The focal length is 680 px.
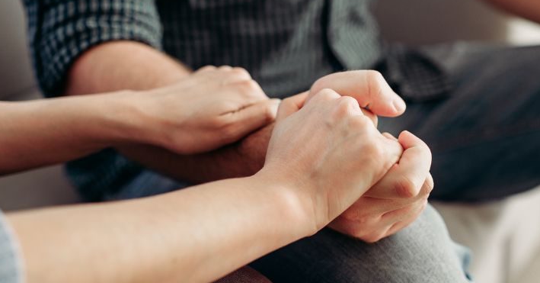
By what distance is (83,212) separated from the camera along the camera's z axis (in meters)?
0.40

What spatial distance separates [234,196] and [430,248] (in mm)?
220

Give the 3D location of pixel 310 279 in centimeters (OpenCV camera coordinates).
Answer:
(4, 12, 59)

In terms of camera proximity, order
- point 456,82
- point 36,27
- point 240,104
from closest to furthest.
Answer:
point 240,104, point 36,27, point 456,82

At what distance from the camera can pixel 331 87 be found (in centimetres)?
58

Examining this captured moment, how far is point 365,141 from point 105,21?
0.35m

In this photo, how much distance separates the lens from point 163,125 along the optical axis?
24.2 inches

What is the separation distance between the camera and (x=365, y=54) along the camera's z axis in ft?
3.15

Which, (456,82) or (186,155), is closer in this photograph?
(186,155)

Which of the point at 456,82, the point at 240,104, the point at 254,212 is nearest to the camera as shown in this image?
the point at 254,212

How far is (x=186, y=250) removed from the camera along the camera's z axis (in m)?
0.41

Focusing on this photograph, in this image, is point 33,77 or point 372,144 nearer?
point 372,144

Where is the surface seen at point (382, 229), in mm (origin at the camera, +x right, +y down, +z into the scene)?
(94, 73, 565)

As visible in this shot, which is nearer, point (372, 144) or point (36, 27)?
point (372, 144)

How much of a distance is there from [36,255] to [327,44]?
596mm

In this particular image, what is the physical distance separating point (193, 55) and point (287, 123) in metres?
0.32

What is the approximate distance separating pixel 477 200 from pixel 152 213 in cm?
61

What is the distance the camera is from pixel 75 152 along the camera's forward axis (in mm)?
644

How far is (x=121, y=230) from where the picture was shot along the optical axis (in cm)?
40

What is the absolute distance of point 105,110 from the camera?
0.62m

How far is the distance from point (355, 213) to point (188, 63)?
1.20ft

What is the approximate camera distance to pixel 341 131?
504 mm

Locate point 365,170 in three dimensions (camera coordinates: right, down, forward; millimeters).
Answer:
(70, 21, 492)
